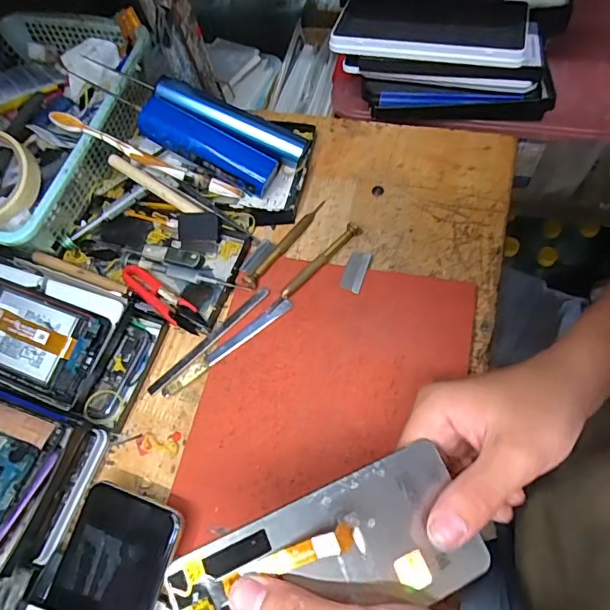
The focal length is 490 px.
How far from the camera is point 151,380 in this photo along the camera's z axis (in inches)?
16.58

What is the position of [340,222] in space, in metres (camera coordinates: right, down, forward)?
(0.033, -0.076, 0.452)

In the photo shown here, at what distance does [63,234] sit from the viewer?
17.96 inches

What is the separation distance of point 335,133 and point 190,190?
6.21 inches

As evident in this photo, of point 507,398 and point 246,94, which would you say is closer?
point 507,398

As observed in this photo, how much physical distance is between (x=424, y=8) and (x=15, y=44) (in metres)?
0.44

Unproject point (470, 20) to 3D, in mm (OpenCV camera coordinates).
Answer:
(162, -278, 472)

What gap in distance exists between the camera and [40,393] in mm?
399

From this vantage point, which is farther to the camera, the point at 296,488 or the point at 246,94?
the point at 246,94

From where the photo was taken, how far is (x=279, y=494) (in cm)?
36.6

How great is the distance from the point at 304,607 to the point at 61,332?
0.954 ft

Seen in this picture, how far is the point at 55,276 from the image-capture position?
434 millimetres

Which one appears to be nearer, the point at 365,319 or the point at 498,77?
the point at 365,319

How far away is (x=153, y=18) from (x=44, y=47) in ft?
0.64

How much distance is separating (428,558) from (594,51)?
21.25 inches

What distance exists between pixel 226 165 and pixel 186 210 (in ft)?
0.18

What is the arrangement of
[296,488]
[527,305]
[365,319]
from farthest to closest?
[527,305]
[365,319]
[296,488]

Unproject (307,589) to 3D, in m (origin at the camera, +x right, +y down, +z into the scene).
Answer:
(0.001, 0.134, 0.239)

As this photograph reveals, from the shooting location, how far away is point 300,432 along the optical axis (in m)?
0.38

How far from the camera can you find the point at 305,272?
427 mm

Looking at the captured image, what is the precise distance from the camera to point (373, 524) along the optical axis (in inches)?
10.42

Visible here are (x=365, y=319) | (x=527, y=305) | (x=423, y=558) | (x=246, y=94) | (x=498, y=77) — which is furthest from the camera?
(x=246, y=94)

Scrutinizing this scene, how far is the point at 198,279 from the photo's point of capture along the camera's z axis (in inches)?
16.91
